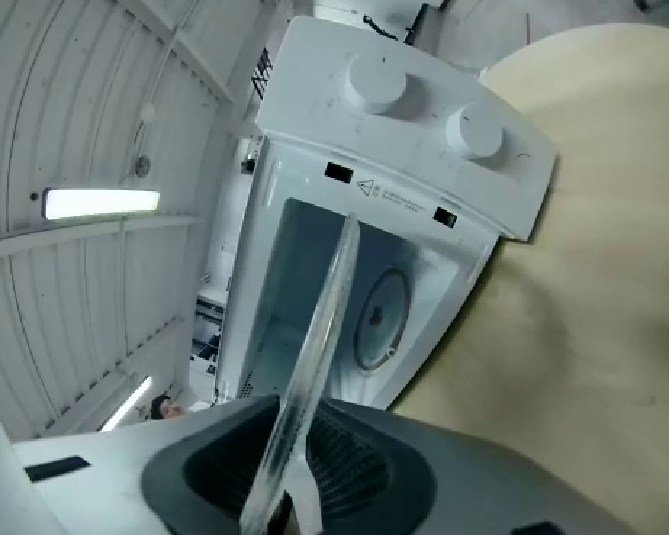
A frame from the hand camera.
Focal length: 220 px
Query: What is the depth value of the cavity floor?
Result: Estimated at 36.8 cm.
